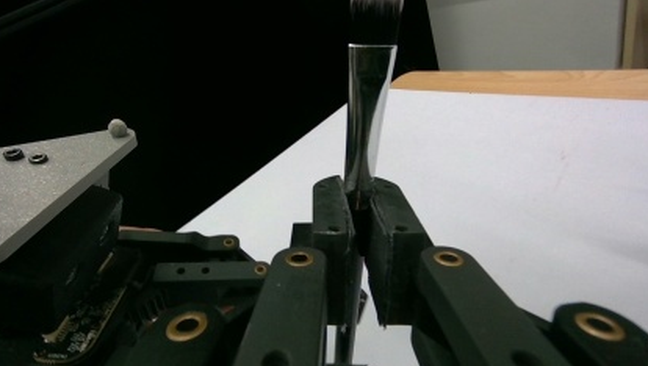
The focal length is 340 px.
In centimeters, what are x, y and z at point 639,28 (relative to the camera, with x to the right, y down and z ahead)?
(103.5, -50.6, 111.7)

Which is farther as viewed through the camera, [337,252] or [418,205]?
[418,205]

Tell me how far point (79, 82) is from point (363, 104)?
959 millimetres

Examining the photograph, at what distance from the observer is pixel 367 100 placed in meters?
0.08

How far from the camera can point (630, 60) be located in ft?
3.79

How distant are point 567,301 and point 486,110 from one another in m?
0.26

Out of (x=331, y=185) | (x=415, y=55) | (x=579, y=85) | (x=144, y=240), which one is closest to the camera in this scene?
(x=331, y=185)

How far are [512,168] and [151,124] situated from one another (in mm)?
900

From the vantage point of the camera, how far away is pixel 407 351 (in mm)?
223

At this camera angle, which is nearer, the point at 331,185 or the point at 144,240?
the point at 331,185

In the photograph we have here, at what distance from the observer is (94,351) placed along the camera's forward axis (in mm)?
108

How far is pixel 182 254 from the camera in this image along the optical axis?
15.2cm

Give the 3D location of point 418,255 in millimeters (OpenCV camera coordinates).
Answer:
(21, 17, 77)

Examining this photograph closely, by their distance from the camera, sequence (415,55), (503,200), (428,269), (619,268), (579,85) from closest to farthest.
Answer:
(428,269), (619,268), (503,200), (579,85), (415,55)

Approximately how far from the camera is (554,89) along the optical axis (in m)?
0.41

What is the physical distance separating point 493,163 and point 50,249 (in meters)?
0.34

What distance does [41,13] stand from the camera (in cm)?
73.8

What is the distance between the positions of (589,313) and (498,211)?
0.25 m

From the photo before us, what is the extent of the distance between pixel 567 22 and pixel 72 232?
5.144 ft

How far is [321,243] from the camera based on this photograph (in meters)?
0.08

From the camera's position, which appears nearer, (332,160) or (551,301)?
(551,301)

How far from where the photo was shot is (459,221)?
0.953 ft

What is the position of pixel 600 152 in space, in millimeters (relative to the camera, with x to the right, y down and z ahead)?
(233, -26, 285)
